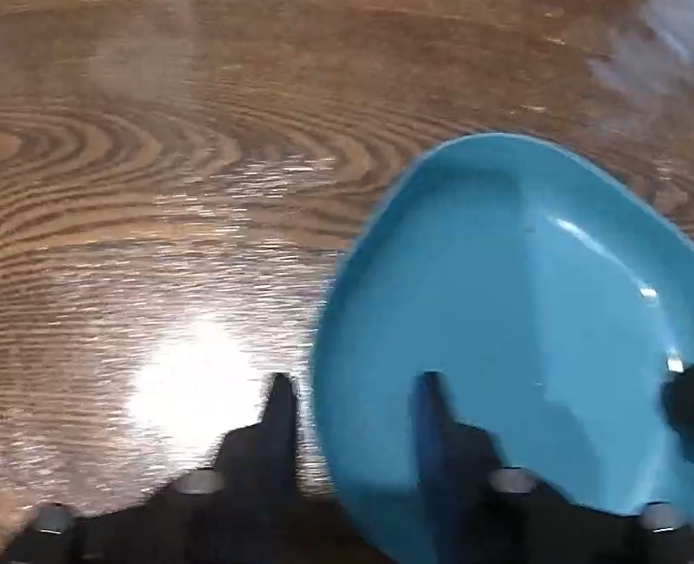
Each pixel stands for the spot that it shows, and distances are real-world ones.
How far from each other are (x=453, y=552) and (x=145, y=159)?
0.482ft

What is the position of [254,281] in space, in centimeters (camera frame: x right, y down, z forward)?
(-2.7, 0.0, 14.5)

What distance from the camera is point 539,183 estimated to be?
15.3cm

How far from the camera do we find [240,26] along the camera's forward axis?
186 millimetres

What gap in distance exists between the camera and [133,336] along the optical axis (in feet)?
0.44

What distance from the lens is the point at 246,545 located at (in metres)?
0.07

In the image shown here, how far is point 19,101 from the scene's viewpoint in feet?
0.53

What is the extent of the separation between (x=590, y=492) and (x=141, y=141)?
18.4cm

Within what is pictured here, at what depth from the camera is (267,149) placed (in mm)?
163

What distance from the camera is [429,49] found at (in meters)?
0.19

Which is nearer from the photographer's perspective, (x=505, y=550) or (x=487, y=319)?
(x=505, y=550)

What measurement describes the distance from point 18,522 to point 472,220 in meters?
0.16

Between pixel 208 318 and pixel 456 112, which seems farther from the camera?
pixel 456 112

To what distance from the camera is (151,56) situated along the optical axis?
0.17 m

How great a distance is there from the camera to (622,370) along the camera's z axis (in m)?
0.14

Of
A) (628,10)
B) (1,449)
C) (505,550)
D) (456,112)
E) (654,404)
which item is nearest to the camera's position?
(505,550)

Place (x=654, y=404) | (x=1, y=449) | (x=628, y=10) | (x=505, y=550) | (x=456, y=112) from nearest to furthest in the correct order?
(x=505, y=550)
(x=1, y=449)
(x=654, y=404)
(x=456, y=112)
(x=628, y=10)

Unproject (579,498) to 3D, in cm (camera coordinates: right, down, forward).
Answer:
(6.7, 6.4, 12.6)

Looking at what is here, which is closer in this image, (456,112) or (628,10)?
(456,112)

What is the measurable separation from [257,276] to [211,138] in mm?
54

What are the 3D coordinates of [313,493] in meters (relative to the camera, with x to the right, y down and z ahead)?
(-0.009, 0.055, 0.123)

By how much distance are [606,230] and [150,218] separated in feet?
0.49

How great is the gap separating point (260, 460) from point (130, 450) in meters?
0.06
